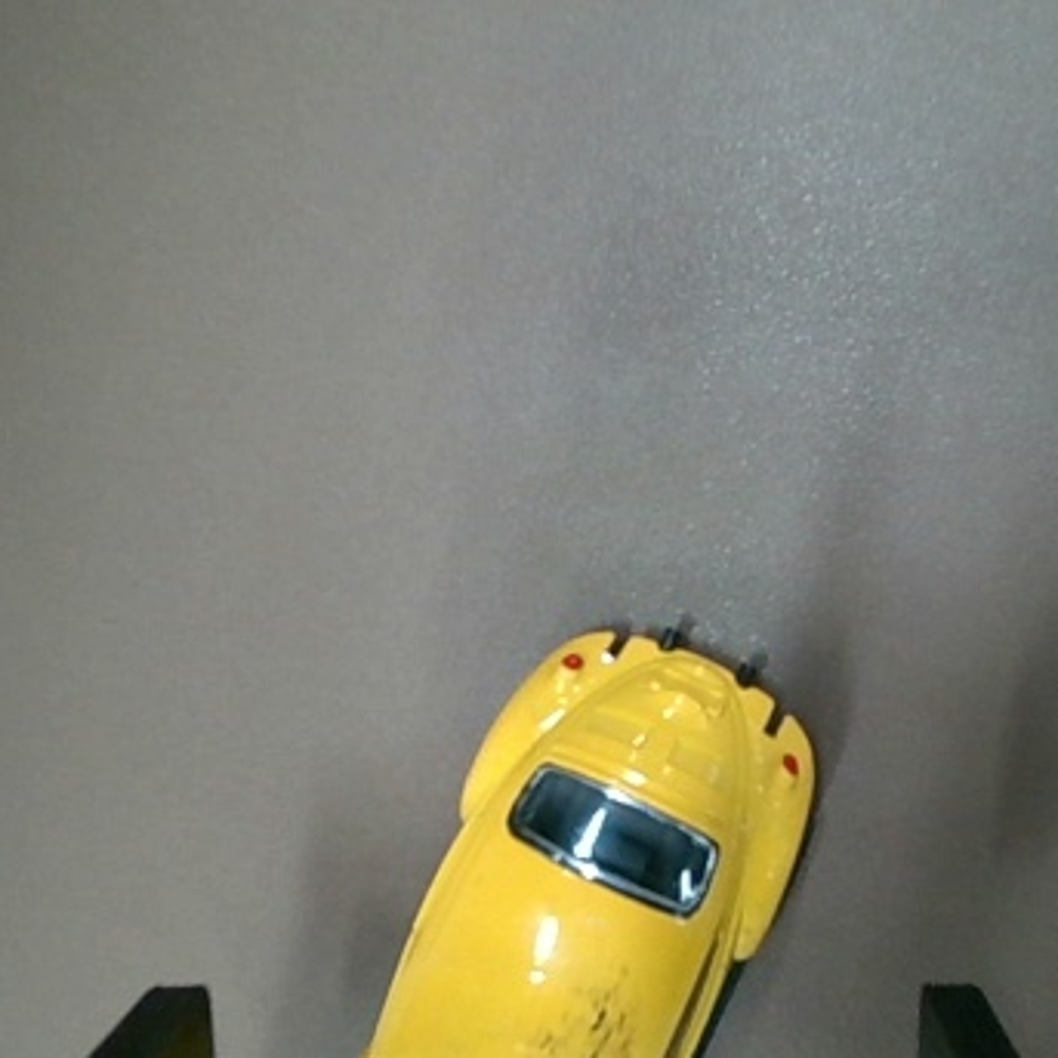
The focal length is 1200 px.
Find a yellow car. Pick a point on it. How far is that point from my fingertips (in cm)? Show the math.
Where the fingertips would meet: pixel (569, 1008), depth: about 16.4 cm
Yellow car: pixel (640, 788), depth: about 15.7 cm
Ahead = object depth - fingertip depth = 15.7 - 16.4 = -0.7 cm
Right of the fingertips: about 1.0 cm
Down from the fingertips: about -3.2 cm
Straight-line distance = sqrt(ahead^2 + right^2 + down^2) = sqrt((-0.7)^2 + 1.0^2 + (-3.2)^2) = 3.4 cm
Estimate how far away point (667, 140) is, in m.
0.17
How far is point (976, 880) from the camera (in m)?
0.17
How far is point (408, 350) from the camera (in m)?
0.18
